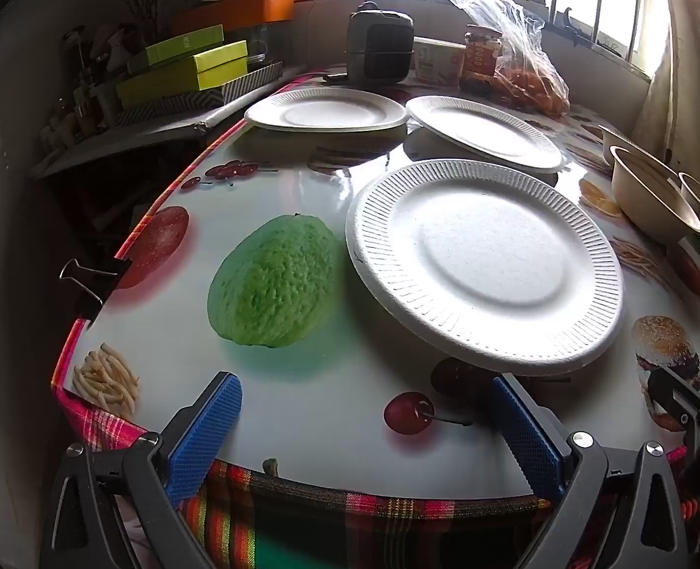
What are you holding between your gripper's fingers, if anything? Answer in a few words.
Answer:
Nothing, the gripper is open
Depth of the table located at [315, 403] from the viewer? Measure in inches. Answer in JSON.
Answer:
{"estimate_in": 4.3}
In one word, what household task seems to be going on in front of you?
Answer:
Table-setting
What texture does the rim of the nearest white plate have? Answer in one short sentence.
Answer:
Its rim has fine ridges running all the way around it.
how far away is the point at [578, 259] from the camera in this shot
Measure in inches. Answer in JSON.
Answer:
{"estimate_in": 5.9}
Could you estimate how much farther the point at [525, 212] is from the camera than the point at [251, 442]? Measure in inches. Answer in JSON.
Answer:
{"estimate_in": 3.3}
